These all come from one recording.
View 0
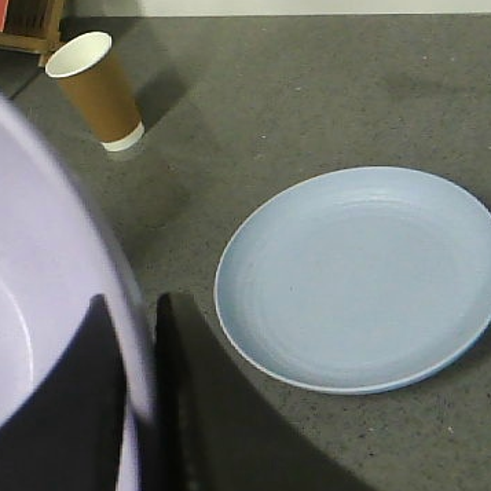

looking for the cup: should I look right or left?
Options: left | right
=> left
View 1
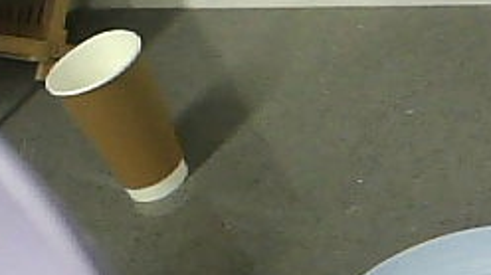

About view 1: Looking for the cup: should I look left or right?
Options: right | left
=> left
